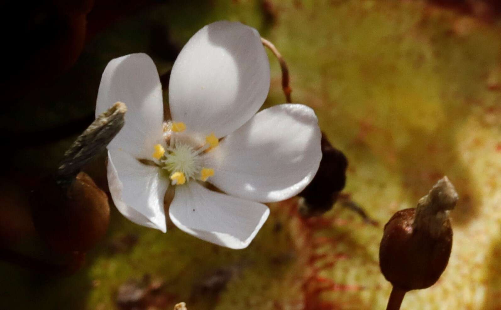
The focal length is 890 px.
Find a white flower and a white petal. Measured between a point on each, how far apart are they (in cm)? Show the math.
White flower: pixel (206, 138), depth: about 7.3 cm
White petal: pixel (268, 155), depth: about 7.0 cm
Gap across the image: about 0.5 cm
Depth gap = 7.3 - 7.0 = 0.3 cm
Distance = sqrt(gap across the image^2 + depth gap^2) = sqrt(0.5^2 + 0.3^2) = 0.6 cm
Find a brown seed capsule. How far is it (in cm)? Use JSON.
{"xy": [419, 240], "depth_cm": 6.4}
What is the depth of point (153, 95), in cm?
6.9
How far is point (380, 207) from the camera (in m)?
0.090
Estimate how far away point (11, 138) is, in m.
0.076
